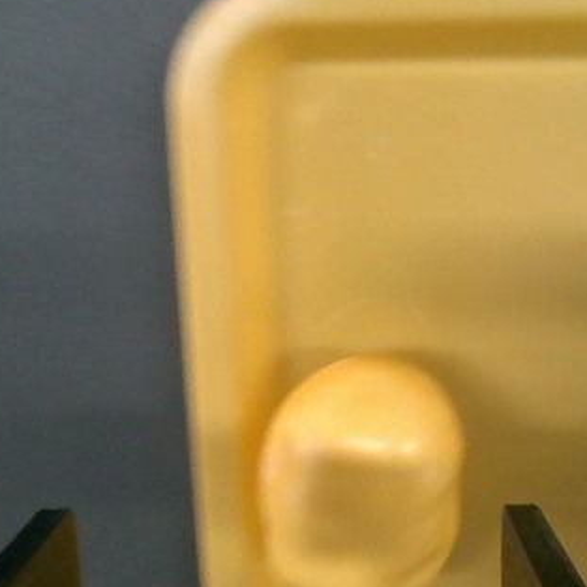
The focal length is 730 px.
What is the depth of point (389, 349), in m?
0.262
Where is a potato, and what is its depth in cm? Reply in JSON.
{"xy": [362, 477], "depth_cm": 21.2}
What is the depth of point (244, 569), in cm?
26.3
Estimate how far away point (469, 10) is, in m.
0.214
